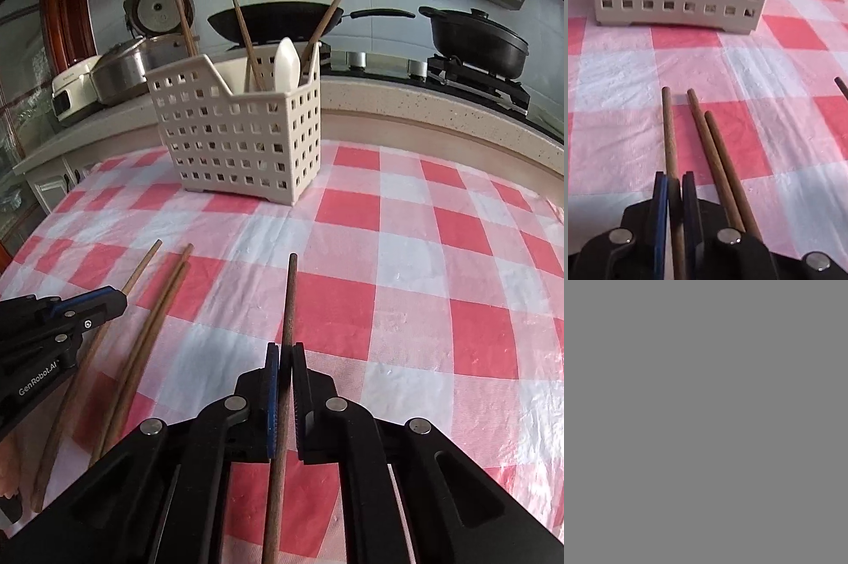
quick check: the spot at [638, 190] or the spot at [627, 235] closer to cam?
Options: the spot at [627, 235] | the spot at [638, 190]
the spot at [627, 235]
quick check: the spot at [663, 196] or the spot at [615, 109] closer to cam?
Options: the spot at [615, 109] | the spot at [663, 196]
the spot at [663, 196]
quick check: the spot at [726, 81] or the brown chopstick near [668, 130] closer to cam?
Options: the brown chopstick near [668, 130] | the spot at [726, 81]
the brown chopstick near [668, 130]
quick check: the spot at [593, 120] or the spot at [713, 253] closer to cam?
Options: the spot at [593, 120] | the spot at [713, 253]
the spot at [713, 253]
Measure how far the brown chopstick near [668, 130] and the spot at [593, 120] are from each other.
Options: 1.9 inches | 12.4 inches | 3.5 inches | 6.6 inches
1.9 inches
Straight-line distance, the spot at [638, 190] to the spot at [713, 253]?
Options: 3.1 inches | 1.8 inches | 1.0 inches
3.1 inches
